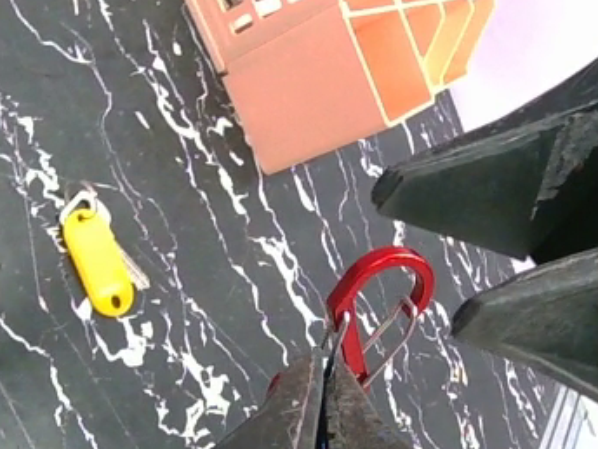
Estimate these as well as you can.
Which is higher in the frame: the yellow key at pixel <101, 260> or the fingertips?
the yellow key at pixel <101, 260>
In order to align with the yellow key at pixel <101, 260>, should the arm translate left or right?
left
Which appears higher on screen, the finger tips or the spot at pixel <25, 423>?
the finger tips
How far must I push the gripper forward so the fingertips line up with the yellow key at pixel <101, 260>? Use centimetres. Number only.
11.7
